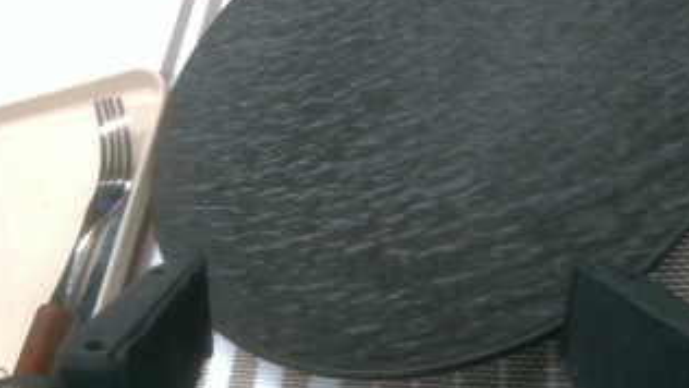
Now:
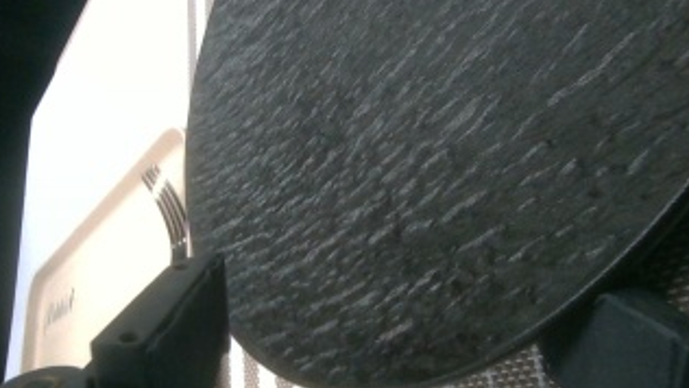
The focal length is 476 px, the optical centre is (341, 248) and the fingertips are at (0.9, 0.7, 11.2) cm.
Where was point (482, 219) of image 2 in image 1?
[456, 264]
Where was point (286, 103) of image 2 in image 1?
[291, 104]
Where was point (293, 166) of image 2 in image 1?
[282, 160]
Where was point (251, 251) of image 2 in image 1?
[216, 220]
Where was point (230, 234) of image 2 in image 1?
[195, 196]
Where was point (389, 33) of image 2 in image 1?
[410, 92]
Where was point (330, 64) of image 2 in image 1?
[346, 90]
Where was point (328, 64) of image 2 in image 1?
[344, 89]
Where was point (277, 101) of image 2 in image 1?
[282, 98]
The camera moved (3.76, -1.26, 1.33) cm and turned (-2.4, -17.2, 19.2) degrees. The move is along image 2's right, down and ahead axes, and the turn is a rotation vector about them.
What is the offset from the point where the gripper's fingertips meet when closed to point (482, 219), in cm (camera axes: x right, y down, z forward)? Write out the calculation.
In image 1: (456, 264)
Lens distortion: small
With the camera's turn undone = (456, 264) rotated by (2.4, 17.2, -19.2) degrees = (617, 175)
Disparity in x = 617 − 482 = 135 px
Pixels from centre = 617 − 341 = 276 px
Depth = (focal length × move right − pixels from centre × move ahead) / disparity = (476 × 3.76 − 276 × 1.33) / 135 = (1789.76 − 367.08) / 135 = 1422.68 / 135 = 10.5 cm
Right of the camera = (x − centre x) × depth / focal length = (482 − 341) × 10.5 / 476 = 3.1 cm
Down from the camera = (y − centre y) × depth / focal length = (219 − 248) × 10.5 / 476 = -0.6 cm
From the fingertips = (right, down, depth) − fingertips = (3.1, -0.6, 10.5) − (0.9, 0.7, 11.2) = (2.2, -1.3, -0.7) cm
Between the fingers? maybe
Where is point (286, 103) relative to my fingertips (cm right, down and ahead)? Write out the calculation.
In image 1: (291, 104)
Lens distortion: small
With the camera's turn undone = (291, 104) rotated by (2.4, 17.2, -19.2) degrees = (384, 83)
Disparity in x = 384 − 286 = 98 px
Pixels from centre = 384 − 341 = 43 px
Depth = (focal length × move right − pixels from centre × move ahead) / disparity = (476 × 3.76 − 43 × 1.33) / 98 = (1789.76 − 57.19) / 98 = 1732.57 / 98 = 17.7 cm
Right of the camera = (x − centre x) × depth / focal length = (286 − 341) × 17.7 / 476 = -2.0 cm
Down from the camera = (y − centre y) × depth / focal length = (103 − 248) × 17.7 / 476 = -5.4 cm
From the fingertips = (right, down, depth) − fingertips = (-2.0, -5.4, 17.7) − (0.9, 0.7, 11.2) = (-2.9, -6.1, 6.5) cm
Between the fingers? no
